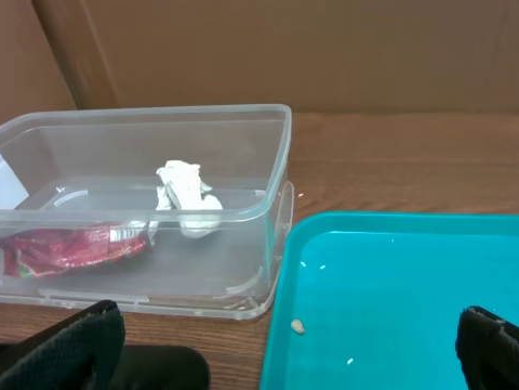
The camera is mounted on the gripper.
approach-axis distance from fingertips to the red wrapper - 15 cm
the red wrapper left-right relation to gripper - left
